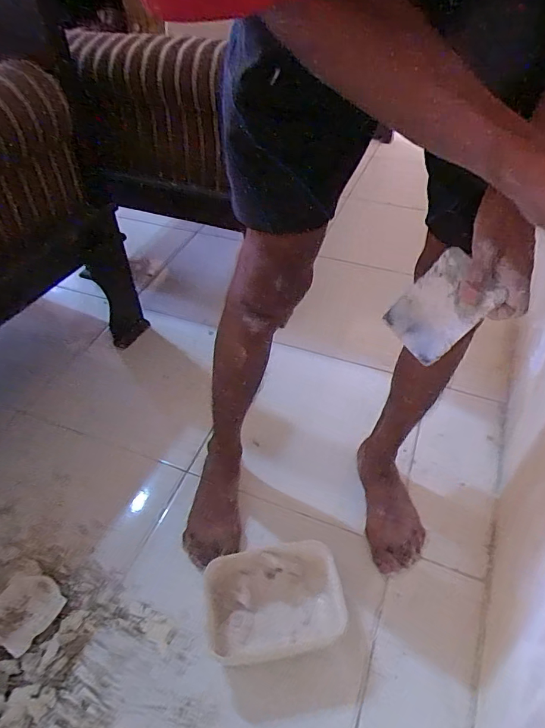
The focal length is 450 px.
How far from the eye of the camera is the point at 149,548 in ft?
2.526

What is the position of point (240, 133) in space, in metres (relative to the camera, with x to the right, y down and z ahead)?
(-0.031, -0.221, 0.435)

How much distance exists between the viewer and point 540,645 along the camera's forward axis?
0.473 m

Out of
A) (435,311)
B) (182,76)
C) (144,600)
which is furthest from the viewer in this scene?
(182,76)

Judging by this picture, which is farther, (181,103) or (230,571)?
(181,103)

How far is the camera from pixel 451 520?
2.682 feet

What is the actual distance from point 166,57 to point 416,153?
0.648 m

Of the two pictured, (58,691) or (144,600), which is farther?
(144,600)

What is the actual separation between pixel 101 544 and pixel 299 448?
0.392m

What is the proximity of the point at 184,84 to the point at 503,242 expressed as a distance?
0.712 m

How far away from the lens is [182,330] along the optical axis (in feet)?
4.521

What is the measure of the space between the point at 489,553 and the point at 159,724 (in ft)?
1.841

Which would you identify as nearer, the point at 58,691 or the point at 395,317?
the point at 395,317

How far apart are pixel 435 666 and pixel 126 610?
47.0 cm

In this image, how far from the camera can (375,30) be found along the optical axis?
31.2cm

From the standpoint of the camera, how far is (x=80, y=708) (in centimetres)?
62.1

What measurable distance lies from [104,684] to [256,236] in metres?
0.653

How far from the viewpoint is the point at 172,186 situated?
0.990 metres

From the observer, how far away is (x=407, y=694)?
63.3cm

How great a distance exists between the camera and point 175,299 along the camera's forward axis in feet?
4.564

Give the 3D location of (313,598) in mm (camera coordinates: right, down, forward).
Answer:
(62, 358, 691)

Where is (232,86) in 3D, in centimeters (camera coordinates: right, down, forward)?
(-3.8, -26.5, 43.2)

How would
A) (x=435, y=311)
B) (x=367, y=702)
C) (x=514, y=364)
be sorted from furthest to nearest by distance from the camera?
(x=514, y=364)
(x=367, y=702)
(x=435, y=311)
